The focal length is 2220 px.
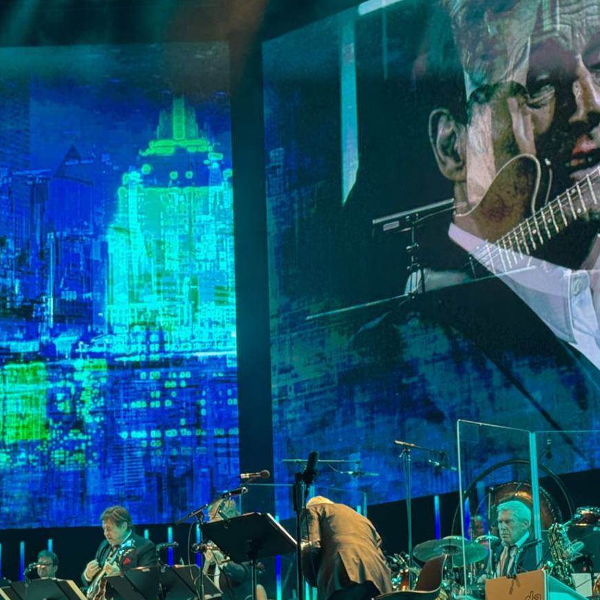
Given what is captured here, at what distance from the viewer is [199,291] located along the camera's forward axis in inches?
977

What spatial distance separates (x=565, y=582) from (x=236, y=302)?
425 inches

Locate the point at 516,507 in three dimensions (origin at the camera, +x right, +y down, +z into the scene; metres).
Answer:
(1.44, 1.39, 14.83)

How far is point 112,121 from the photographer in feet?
84.2

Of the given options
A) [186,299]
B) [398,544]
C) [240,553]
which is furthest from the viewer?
[186,299]

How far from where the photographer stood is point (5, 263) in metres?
24.9

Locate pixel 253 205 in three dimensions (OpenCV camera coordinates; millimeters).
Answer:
(-517, -1049, 24591)

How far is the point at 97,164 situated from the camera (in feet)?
83.7

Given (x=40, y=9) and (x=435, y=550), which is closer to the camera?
(x=435, y=550)

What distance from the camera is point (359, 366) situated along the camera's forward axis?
21784 millimetres

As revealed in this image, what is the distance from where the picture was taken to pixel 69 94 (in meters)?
25.8

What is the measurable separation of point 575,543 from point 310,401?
7.66 m

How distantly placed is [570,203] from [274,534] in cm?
684

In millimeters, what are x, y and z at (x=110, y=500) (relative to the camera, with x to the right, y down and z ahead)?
(-2020, 2137, 23681)

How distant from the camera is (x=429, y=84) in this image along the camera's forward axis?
21.8 m

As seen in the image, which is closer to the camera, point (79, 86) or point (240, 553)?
point (240, 553)

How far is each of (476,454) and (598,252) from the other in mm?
4316

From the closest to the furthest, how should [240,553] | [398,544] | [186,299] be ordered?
1. [240,553]
2. [398,544]
3. [186,299]

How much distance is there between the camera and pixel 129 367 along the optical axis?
24.5 metres

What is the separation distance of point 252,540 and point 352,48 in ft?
34.5

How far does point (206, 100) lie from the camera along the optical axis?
2551 cm

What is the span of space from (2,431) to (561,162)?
7799 mm
